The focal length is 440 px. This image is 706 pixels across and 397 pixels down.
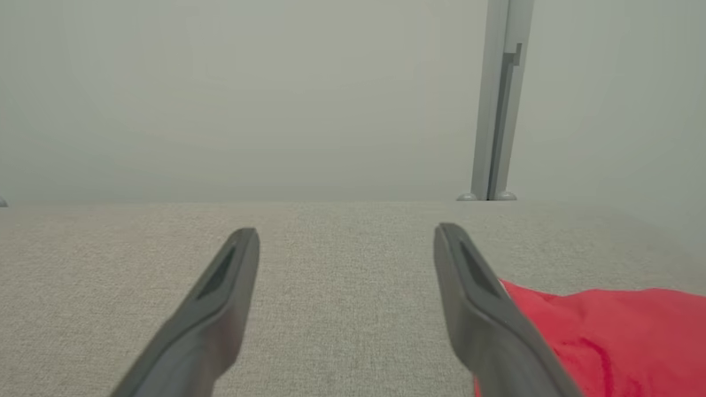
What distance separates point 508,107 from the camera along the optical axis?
75.2 centimetres

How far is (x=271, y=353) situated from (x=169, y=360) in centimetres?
22.8

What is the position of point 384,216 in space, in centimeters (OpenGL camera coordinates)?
(3.3, -2.0, -46.7)

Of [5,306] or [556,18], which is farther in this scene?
[556,18]

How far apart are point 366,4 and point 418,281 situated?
19.67 inches

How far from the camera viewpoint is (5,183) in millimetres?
838

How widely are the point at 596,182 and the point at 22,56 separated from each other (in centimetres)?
104.3

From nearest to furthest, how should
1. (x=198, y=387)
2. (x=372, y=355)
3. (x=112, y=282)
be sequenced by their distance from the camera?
(x=198, y=387)
(x=372, y=355)
(x=112, y=282)

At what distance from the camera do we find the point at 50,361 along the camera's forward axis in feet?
0.904

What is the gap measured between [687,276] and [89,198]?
3.082ft

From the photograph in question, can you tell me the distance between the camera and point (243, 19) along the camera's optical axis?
69.6 cm

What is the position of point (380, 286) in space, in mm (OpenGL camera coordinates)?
(21, -71, -349)

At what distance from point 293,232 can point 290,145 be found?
38.0 cm

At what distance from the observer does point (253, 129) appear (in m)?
0.775

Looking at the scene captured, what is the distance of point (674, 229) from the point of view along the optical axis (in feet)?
2.802

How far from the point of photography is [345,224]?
17.69 inches

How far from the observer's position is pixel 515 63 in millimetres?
721

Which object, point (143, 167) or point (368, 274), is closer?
point (368, 274)

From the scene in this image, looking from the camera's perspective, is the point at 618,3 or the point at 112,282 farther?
the point at 618,3

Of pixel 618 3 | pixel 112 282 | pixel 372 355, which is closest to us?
pixel 372 355

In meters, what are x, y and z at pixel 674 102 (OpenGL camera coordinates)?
(0.539, 0.161, -0.736)

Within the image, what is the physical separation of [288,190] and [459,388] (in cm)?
60.5

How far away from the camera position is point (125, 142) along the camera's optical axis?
788 millimetres
